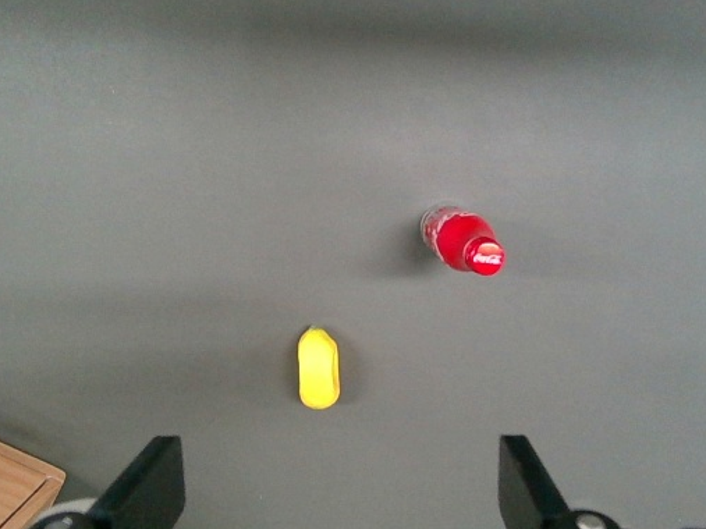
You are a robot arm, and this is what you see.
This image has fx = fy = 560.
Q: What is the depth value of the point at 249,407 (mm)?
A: 633mm.
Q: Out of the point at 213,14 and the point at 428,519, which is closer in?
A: The point at 213,14.
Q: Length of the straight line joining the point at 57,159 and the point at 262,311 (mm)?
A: 258mm.
